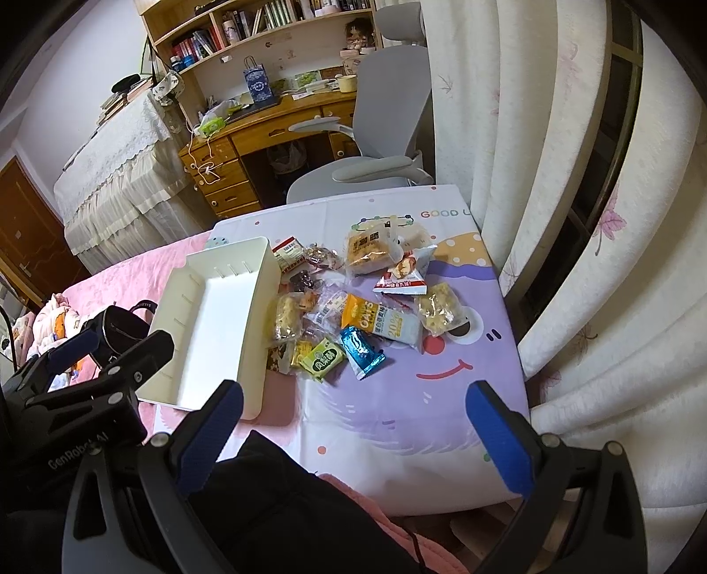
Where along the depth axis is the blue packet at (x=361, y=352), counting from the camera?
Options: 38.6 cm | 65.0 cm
38.6 cm
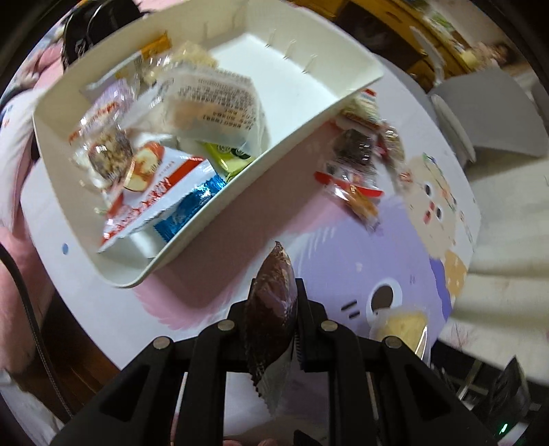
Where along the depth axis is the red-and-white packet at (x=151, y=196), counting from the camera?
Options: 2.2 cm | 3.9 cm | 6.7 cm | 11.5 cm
11.5 cm
